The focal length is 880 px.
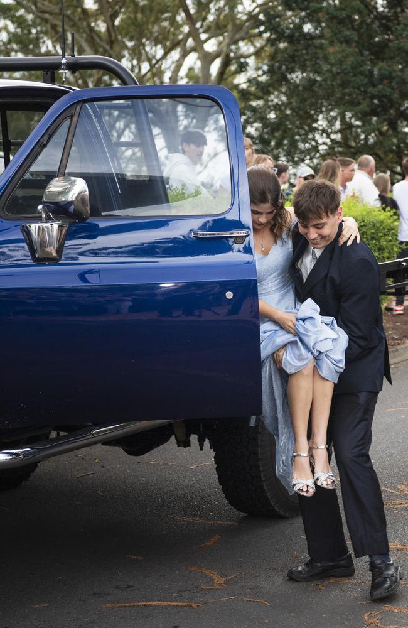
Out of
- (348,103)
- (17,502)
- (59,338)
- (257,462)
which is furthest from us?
(348,103)

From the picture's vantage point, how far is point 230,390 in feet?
11.6

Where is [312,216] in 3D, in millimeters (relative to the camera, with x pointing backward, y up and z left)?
(-3627, 401, -450)

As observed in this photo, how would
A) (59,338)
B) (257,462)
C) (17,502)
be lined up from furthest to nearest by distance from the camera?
(17,502) > (257,462) > (59,338)

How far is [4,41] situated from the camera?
2391 centimetres

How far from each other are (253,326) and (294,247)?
57 cm

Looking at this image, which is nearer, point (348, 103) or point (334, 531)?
point (334, 531)

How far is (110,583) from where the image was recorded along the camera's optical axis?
3924mm

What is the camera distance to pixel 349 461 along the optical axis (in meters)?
3.62

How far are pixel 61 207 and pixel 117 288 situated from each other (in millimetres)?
377

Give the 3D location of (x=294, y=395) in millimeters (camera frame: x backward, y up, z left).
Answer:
(-3594, -335, -371)

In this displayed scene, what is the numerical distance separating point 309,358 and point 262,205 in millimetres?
696

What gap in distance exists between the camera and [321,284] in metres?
3.68

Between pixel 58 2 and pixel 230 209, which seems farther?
pixel 58 2

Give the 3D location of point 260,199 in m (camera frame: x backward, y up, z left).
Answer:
(-3.73, 0.49, -0.24)

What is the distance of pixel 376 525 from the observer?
3611mm

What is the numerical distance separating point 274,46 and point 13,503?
1820 cm

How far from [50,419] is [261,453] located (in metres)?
1.24

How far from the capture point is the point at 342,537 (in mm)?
3852

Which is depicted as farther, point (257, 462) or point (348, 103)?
point (348, 103)

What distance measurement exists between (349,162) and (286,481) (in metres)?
6.85

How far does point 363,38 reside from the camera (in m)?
20.7

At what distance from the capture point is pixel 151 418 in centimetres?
357
